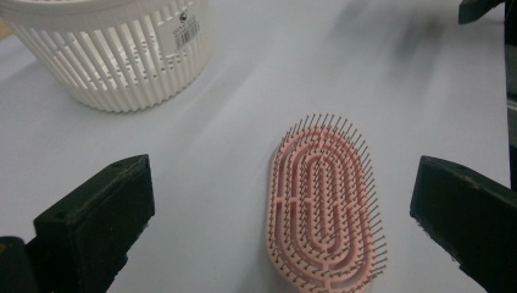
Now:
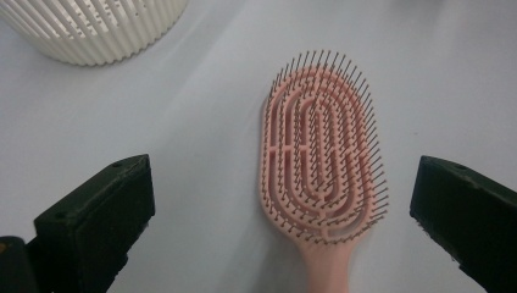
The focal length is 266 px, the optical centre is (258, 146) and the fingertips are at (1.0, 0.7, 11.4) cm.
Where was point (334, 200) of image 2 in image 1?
[337, 253]
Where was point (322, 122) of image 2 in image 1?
[325, 177]
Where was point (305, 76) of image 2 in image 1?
[311, 134]
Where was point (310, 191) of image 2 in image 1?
[314, 242]
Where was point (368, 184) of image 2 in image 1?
[368, 239]
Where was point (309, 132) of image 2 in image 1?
[313, 186]
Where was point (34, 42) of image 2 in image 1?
[70, 89]
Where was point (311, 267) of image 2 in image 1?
out of view
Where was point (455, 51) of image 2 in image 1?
[445, 118]
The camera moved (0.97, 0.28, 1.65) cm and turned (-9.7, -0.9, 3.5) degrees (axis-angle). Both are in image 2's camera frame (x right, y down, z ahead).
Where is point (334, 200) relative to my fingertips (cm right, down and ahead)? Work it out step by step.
In image 1: (337, 253)
Lens distortion: small
Corrected for the turn = (337, 253) rotated by (9.7, 0.9, -3.5) degrees = (342, 199)
Parallax in x = 342 - 334 = 8 px, too small to triangulate
Estimated depth ≈ 15.3 cm
Right of the camera = (x - centre x) · depth / focal length = (334 - 258) · 15.3 / 266 = 4.4 cm
Down from the camera = (y - centre y) · depth / focal length = (200 - 146) · 15.3 / 266 = 3.1 cm
From the fingertips = (right, down, depth) - fingertips = (4.4, 3.1, 15.3) - (1.0, 0.7, 11.4) = (3.4, 2.4, 3.9) cm
Would the fingertips close on that exact spot? no
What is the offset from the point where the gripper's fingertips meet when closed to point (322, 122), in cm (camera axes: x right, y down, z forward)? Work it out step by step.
In image 1: (325, 177)
Lens distortion: small
Corrected for the turn = (325, 177) rotated by (9.7, 0.9, -3.5) degrees = (330, 128)
Parallax in x = 330 - 322 = 8 px, too small to triangulate
Estimated depth ≈ 17.8 cm
Right of the camera = (x - centre x) · depth / focal length = (322 - 258) · 17.8 / 266 = 4.3 cm
Down from the camera = (y - centre y) · depth / focal length = (122 - 146) · 17.8 / 266 = -1.6 cm
From the fingertips = (right, down, depth) - fingertips = (4.3, -1.6, 17.8) - (1.0, 0.7, 11.4) = (3.3, -2.3, 6.4) cm
Would the fingertips close on that exact spot? no
